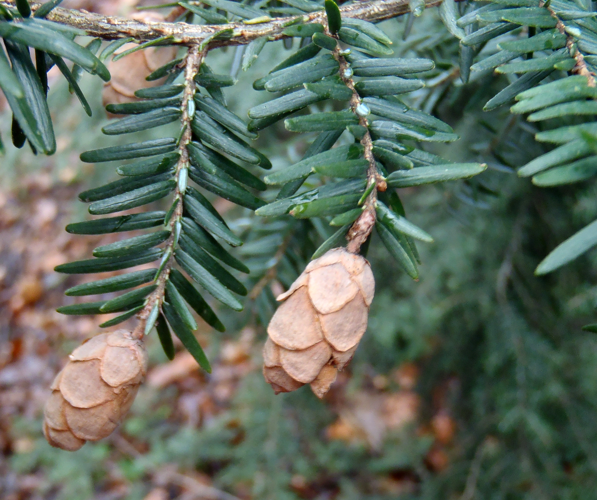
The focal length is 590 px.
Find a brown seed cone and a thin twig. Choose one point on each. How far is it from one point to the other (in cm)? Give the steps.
Brown seed cone: pixel (318, 323), depth ≈ 6.7 cm
Thin twig: pixel (180, 165), depth ≈ 7.9 cm
Offset across the image ≈ 2.7 cm
Depth offset = 7.9 - 6.7 = 1.2 cm
Straight-line distance = √(offset across the image² + depth offset²) = √(2.7² + 1.2²) = 3.0 cm
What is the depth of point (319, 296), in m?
0.068
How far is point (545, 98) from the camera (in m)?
0.065
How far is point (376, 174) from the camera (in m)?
0.072
